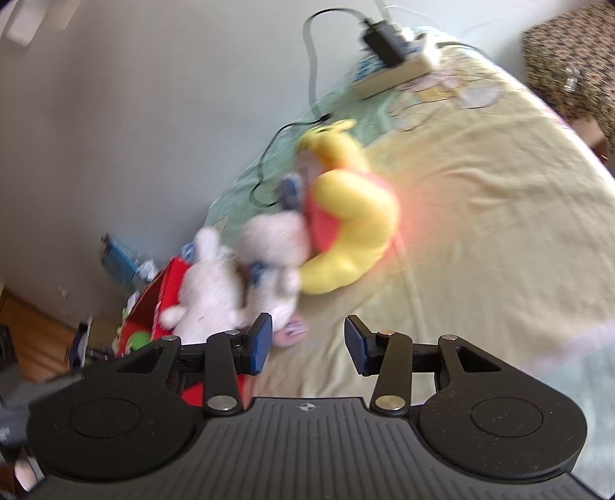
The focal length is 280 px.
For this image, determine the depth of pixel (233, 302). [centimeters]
30.2 centimeters

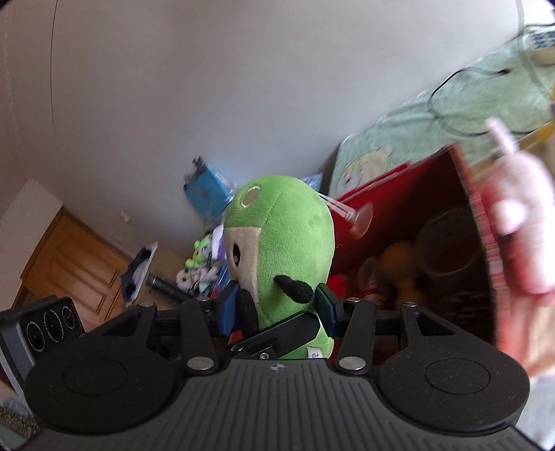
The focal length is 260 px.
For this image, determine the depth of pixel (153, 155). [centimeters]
94.7 centimeters

